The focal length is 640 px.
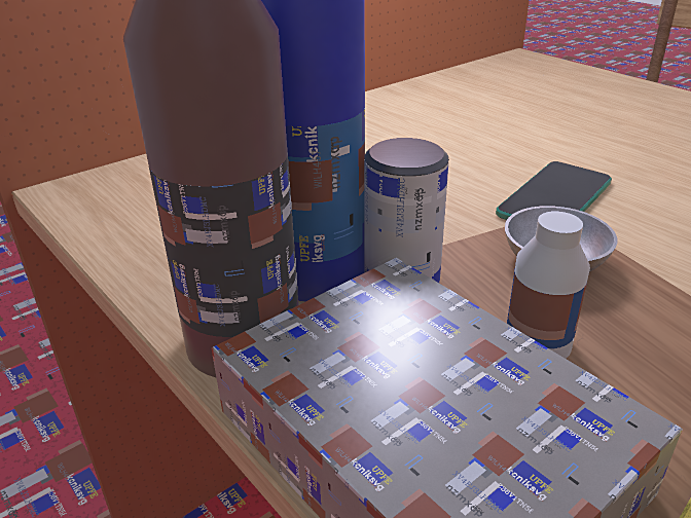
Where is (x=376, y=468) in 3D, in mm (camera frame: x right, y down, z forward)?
(16, 106, 326)

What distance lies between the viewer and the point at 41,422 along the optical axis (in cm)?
133.2

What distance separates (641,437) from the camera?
0.338 metres

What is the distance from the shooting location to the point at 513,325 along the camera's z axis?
1.548 ft

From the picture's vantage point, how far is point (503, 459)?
0.328m

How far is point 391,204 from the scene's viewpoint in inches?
19.28

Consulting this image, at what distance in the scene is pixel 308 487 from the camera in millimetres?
364

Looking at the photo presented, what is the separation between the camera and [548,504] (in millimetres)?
305

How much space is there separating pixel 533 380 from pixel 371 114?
0.610 metres

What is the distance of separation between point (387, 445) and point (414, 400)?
0.037 metres

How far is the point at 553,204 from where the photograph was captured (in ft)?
2.172

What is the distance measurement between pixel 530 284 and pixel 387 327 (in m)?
0.107

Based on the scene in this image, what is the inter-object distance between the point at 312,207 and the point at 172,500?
2.635 feet

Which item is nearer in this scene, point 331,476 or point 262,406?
point 331,476

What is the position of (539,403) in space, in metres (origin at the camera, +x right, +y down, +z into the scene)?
(0.110, 0.082, 0.360)

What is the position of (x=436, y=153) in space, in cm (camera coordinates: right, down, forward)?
(7.1, -8.2, 49.5)

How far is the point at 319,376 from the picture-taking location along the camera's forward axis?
1.256 ft

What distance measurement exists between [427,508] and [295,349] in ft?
0.445
